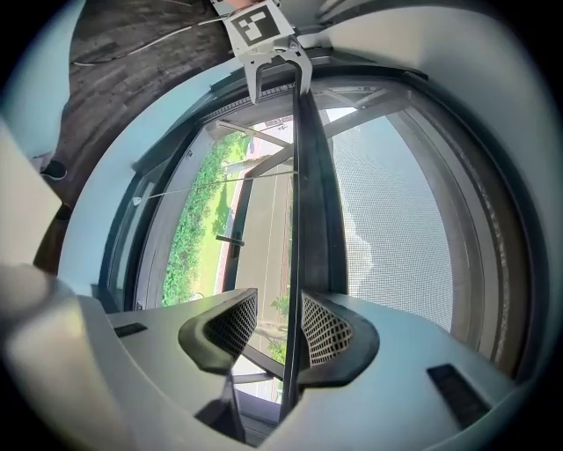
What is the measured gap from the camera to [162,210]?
0.965 ft

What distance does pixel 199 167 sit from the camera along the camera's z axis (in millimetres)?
450

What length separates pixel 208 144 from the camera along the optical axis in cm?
48.3

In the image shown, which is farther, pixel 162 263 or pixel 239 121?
pixel 239 121

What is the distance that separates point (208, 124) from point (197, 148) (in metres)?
0.111

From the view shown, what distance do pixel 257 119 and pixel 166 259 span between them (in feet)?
1.877

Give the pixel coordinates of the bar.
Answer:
(297, 219)

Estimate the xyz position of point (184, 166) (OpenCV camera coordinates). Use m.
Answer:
(-0.313, -0.188, 0.361)

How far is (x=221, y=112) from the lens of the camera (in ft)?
1.249

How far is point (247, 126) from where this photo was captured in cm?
45.7

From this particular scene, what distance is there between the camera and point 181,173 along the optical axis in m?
0.354

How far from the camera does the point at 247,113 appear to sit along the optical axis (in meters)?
0.395

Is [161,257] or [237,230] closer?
[161,257]

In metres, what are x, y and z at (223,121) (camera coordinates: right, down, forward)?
(-0.218, -0.394, 0.420)

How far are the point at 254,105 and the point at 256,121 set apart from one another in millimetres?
77

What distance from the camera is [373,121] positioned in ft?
1.091

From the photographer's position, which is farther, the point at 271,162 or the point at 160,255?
the point at 271,162

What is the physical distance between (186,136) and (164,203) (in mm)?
266
